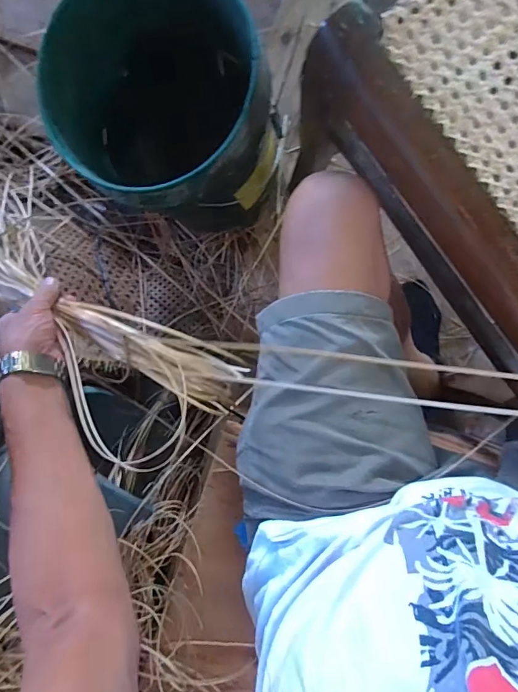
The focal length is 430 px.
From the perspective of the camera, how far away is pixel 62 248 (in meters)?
0.799

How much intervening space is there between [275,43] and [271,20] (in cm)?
4.3

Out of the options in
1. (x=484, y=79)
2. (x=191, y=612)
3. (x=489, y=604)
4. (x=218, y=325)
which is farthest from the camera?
(x=218, y=325)

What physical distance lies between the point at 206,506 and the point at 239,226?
0.524 m

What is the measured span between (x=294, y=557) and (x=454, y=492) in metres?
0.151

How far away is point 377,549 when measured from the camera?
0.342 meters

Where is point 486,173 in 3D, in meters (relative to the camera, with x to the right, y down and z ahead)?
(0.198, -0.151, 0.382)

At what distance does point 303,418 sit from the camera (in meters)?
0.422

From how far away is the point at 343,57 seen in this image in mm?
395

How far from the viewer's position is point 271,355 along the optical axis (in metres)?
0.457

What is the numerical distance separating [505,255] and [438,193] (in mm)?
81

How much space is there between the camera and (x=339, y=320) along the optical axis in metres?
0.423

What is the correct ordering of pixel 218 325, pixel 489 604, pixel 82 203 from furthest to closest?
pixel 82 203 > pixel 218 325 > pixel 489 604

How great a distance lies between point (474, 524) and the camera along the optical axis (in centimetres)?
33.9

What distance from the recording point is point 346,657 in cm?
28.1

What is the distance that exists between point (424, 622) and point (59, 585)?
0.266m

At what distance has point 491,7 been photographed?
1.233ft

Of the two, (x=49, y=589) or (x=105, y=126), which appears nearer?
(x=49, y=589)

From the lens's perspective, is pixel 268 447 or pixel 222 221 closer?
pixel 268 447

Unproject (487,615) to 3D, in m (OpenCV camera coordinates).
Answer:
(0.137, 0.162, 0.263)

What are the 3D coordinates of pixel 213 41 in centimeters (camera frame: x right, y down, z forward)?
(-7.0, -46.2, 65.7)

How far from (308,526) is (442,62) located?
0.425 m
